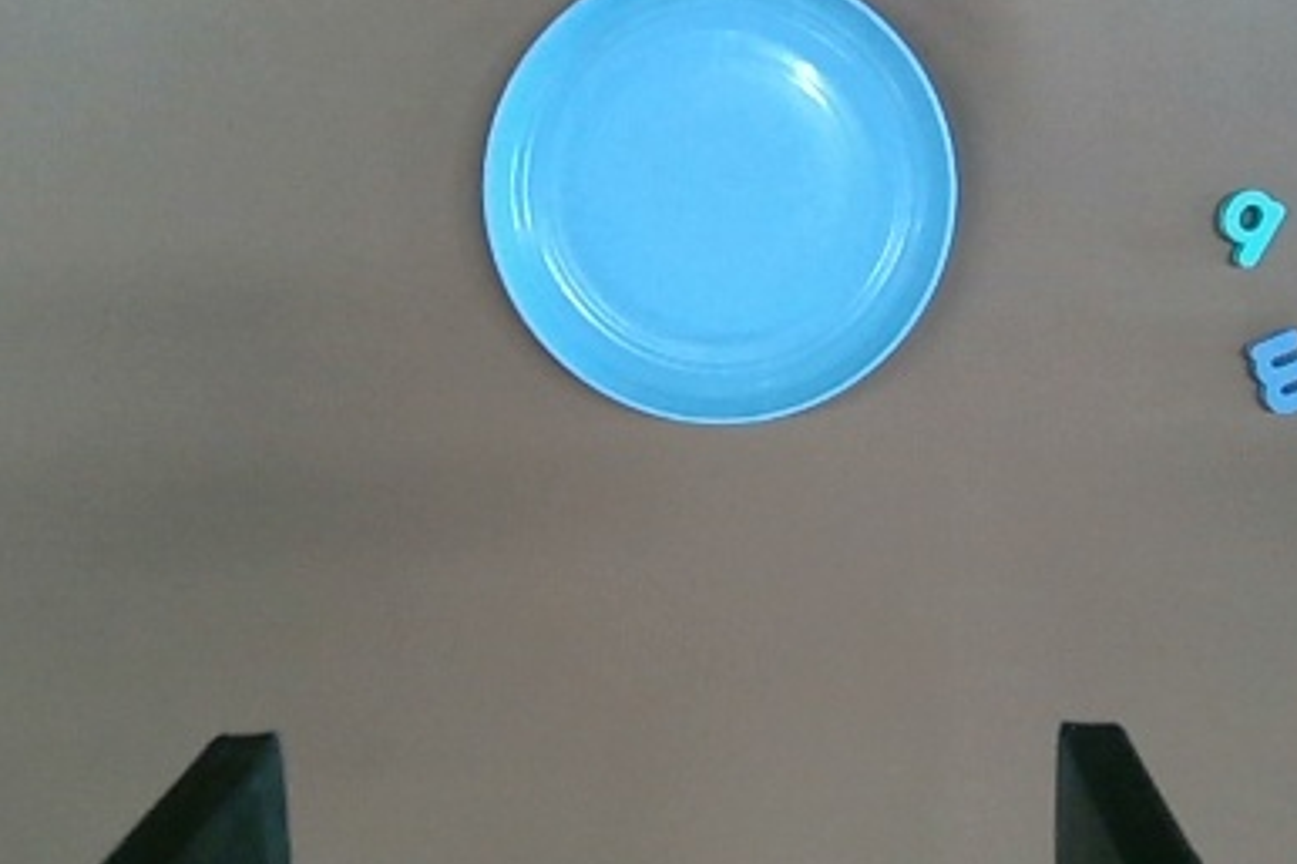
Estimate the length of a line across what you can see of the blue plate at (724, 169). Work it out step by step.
Real size ~ 19.9 cm
Edge pixels: (485, 188), (955, 188)
Apparent size = 955 - 485 = 470 px
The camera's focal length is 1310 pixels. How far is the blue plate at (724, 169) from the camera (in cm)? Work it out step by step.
Depth = focal length * real size / apparent size = 1310 * 19.9 / 470 = 55.5 cm
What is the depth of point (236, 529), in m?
0.587
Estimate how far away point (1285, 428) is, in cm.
59.5
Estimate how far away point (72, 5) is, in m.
0.551
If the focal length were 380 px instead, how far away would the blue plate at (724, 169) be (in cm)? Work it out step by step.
Depth = focal length * real size / apparent size = 380 * 19.9 / 470 = 16.1 cm
